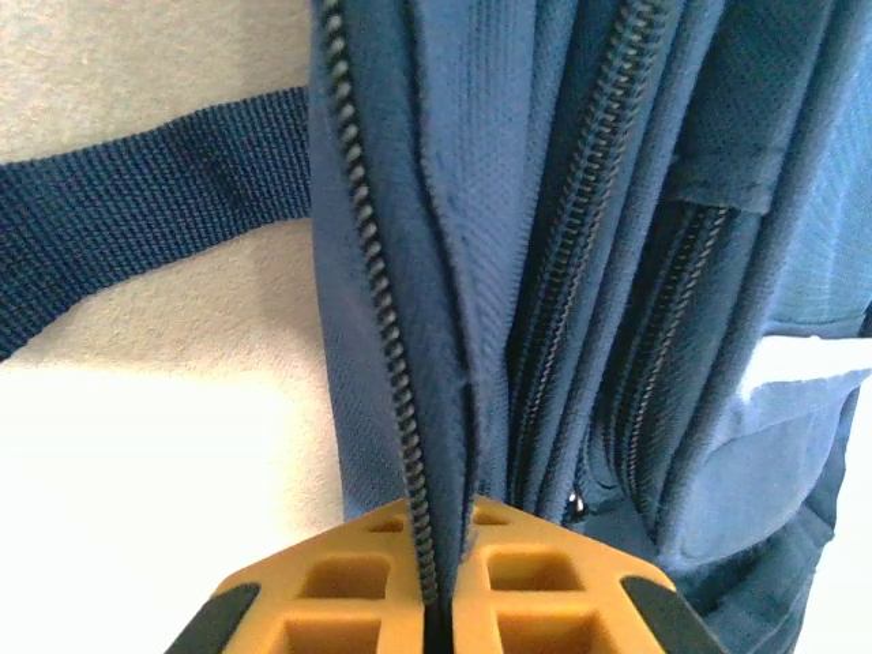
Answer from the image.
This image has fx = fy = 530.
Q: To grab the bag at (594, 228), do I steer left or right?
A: Right
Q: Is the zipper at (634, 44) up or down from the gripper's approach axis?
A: Up
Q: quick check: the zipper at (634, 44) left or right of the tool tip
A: Right
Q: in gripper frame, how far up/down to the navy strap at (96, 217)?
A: Up by 5 centimeters
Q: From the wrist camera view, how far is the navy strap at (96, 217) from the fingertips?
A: About 8 centimeters
